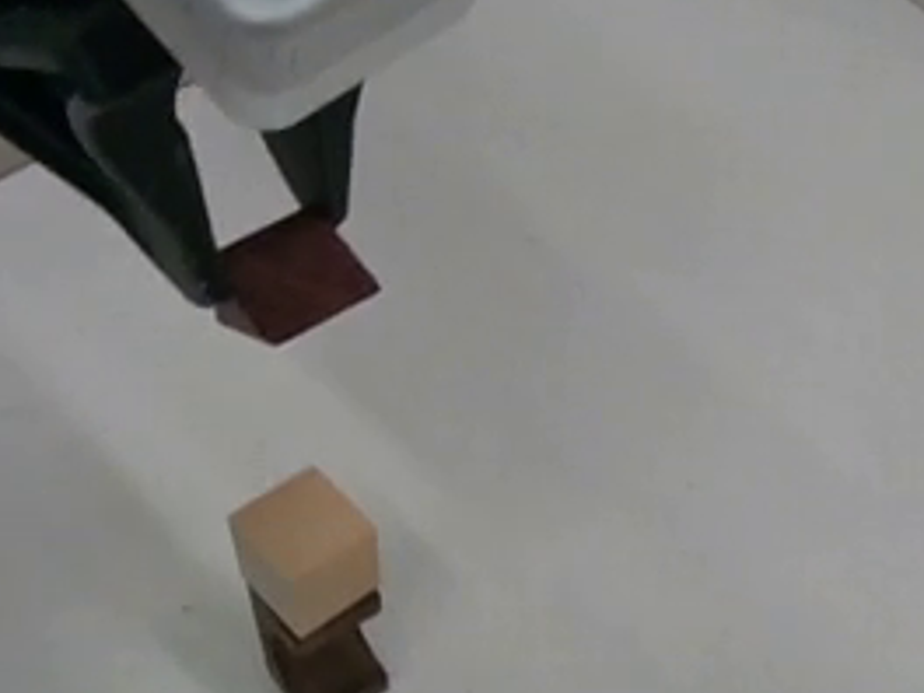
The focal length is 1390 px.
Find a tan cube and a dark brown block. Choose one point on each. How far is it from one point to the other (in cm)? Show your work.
Tan cube: at (302, 540), depth ≈ 38.0 cm
Dark brown block: at (288, 278), depth ≈ 31.4 cm
Offset in the image plane ≈ 6.0 cm
Depth offset = 38.0 − 31.4 = 6.6 cm
Total distance = √(offset in the image plane² + depth offset²) = √(6.0² + 6.6²) = 8.9 cm
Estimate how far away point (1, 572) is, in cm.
45.9
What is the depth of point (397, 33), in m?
0.18
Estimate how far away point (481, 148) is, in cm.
59.9
